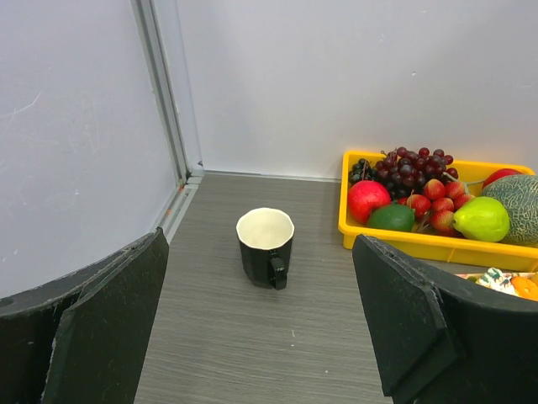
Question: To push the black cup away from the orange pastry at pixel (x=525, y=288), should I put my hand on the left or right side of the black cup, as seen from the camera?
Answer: right

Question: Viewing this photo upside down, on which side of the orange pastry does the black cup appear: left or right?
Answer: right

